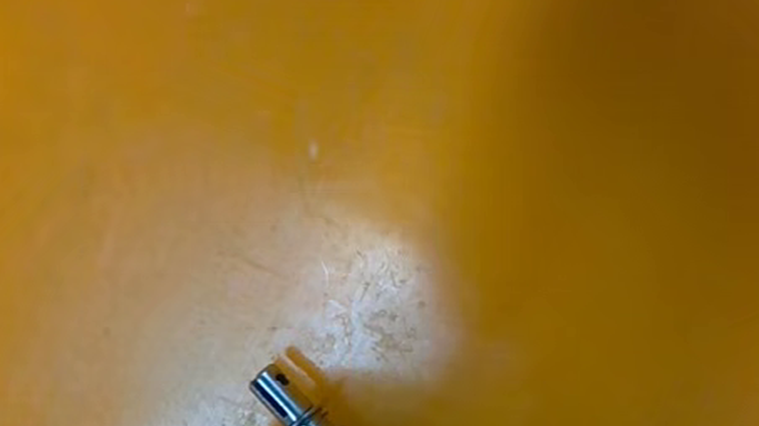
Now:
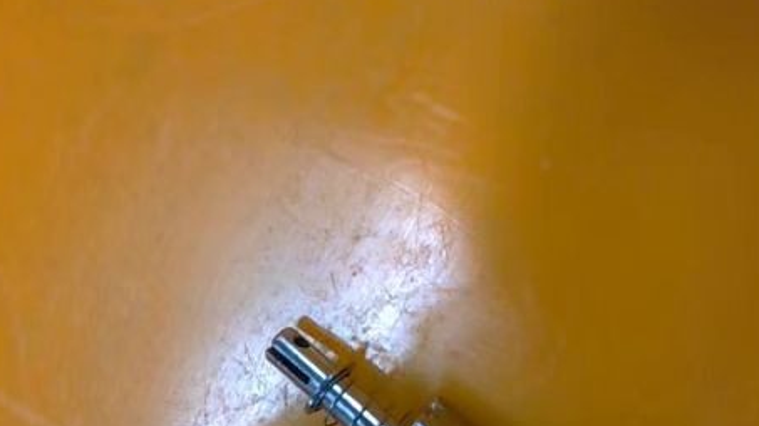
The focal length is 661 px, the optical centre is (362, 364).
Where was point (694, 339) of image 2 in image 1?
[558, 405]
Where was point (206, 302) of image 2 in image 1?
[149, 383]
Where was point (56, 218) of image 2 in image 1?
[15, 314]
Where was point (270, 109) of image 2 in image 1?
[196, 222]
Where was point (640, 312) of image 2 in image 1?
[513, 384]
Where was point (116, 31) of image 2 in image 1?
[63, 157]
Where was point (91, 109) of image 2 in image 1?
[43, 222]
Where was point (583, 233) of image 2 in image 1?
[462, 320]
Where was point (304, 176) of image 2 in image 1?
[227, 277]
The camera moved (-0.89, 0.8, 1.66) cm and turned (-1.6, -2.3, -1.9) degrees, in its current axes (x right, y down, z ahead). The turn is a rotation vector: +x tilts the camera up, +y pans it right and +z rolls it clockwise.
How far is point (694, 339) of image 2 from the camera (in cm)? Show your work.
In image 1: (558, 405)
Lens distortion: small
Corrected for the turn = (558, 405) rotated by (1.6, 2.3, 1.9) degrees = (586, 394)
Disparity in x = 586 - 694 = -108 px
Pixels from centre = 586 - 362 = 224 px
Depth = (focal length × move right - pixels from centre × move ahead) / disparity = (661 × (-0.89) - 224 × 1.66) / (-108) = (-588.29 - 371.84) / (-108) = -960.13 / (-108) = 8.9 cm
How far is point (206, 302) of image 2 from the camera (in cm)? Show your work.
In image 1: (149, 383)
Lens distortion: small
Corrected for the turn = (149, 383) rotated by (1.6, 2.3, 1.9) degrees = (178, 358)
Disparity in y = 358 - 302 = 56 px
Pixels from centre = 358 - 364 = -6 px
Depth = (focal length × move down - pixels from centre × move ahead) / disparity = (661 × 0.8 - (-6) × 1.66) / 56 = (528.8 - (-9.96)) / 56 = 538.76 / 56 = 9.6 cm
